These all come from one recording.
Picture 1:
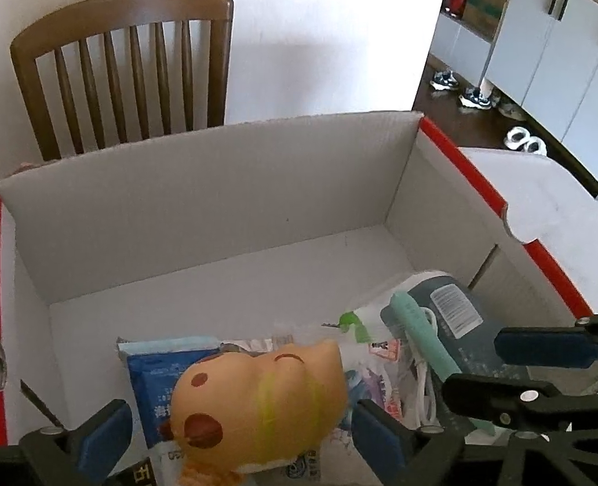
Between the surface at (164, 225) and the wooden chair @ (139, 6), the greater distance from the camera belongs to the wooden chair @ (139, 6).
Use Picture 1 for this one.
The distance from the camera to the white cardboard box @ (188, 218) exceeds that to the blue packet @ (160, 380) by 84 mm.
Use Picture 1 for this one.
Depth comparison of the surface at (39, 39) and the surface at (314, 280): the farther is the surface at (39, 39).
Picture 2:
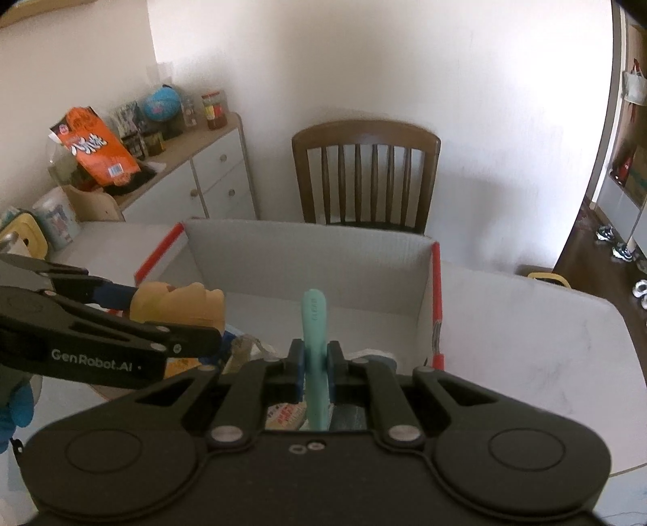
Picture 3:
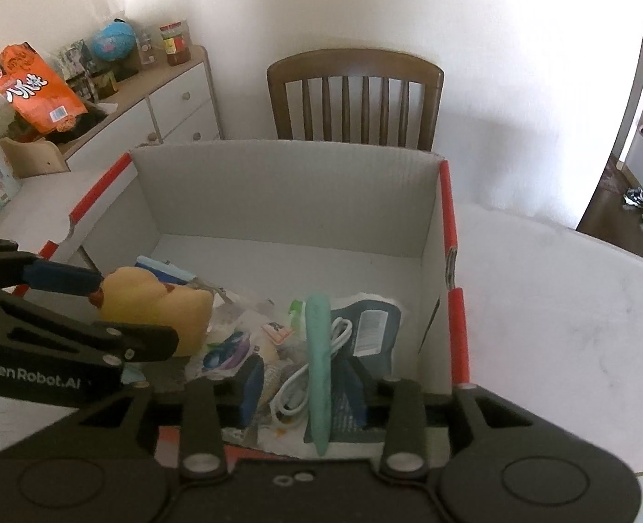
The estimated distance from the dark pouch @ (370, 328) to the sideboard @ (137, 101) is 776 mm.
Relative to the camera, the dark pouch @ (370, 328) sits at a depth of 199 mm.
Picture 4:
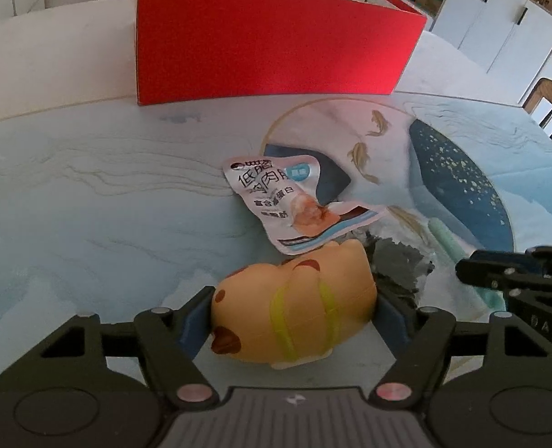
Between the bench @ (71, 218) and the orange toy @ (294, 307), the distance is 160 mm.
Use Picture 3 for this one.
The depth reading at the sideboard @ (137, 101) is 665 mm.
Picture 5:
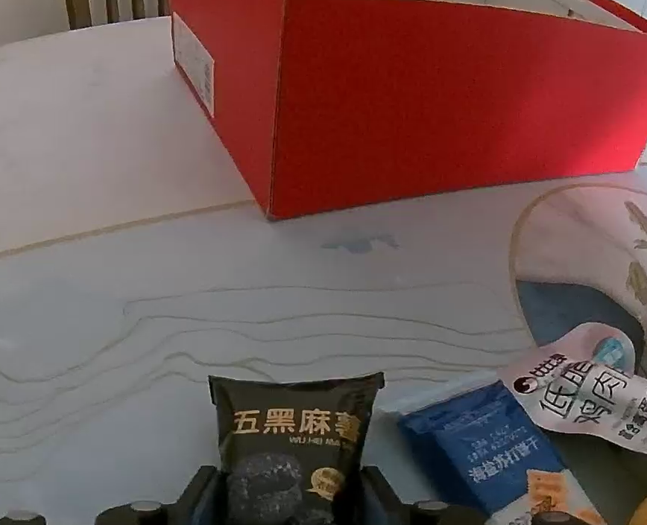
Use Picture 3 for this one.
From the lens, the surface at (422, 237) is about 289 mm away.
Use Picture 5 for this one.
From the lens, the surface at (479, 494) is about 154 mm away.
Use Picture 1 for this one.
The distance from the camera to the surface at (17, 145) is 868 mm.
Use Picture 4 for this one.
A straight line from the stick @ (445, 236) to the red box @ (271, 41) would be 215 mm long.
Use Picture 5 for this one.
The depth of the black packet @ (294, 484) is 128 mm.
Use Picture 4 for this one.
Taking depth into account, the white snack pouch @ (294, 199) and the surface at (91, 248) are 129 mm apart.
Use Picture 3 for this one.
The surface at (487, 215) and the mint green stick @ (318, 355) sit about 269 mm from each other.
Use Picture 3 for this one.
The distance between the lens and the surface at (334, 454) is 161 mm.
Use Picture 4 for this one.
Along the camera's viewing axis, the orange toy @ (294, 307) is 120 mm out.
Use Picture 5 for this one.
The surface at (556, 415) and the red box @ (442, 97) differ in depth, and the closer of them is the surface at (556, 415).
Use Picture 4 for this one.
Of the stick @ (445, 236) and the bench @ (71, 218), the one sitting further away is the stick.
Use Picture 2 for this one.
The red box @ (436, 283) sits 227 mm from the camera.
